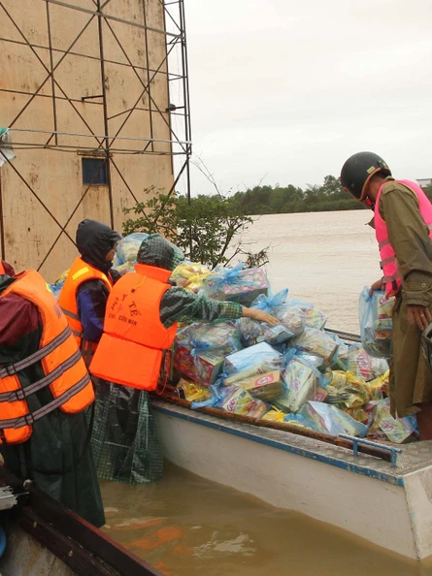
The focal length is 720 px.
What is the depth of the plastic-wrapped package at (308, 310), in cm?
503.1
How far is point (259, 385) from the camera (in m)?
4.344
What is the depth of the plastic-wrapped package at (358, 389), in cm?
452.7
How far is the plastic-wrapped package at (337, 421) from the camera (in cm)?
411.7
